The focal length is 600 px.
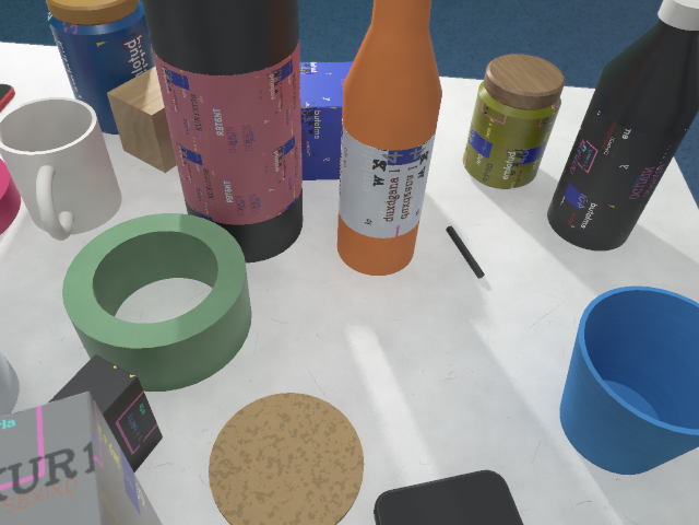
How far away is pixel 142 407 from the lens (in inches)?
12.42

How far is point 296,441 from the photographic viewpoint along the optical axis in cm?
34.9

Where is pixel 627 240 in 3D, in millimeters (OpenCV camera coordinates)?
(224, -18, 480)

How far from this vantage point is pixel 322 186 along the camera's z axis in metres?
0.507

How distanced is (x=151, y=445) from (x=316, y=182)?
0.257m

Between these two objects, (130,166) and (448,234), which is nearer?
(448,234)

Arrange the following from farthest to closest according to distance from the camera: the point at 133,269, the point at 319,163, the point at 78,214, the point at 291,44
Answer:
the point at 319,163
the point at 78,214
the point at 133,269
the point at 291,44

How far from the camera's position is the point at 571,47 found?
196.9 cm

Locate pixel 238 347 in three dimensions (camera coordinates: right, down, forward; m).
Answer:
(-0.073, 0.055, 0.390)

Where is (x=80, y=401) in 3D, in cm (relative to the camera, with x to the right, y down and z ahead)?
(-8.8, 4.5, 19.4)

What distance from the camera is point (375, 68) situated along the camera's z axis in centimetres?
33.1

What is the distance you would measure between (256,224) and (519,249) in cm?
20.5

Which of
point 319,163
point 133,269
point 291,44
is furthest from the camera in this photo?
point 319,163

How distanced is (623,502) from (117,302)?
339mm

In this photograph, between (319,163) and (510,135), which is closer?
(510,135)

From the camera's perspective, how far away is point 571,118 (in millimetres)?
592

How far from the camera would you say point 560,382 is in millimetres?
388

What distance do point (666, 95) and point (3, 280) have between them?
462 mm

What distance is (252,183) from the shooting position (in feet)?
1.282

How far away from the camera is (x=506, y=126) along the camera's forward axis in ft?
1.522

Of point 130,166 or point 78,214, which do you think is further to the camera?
point 130,166

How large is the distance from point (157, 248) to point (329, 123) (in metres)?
0.165

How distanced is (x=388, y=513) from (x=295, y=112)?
0.805ft
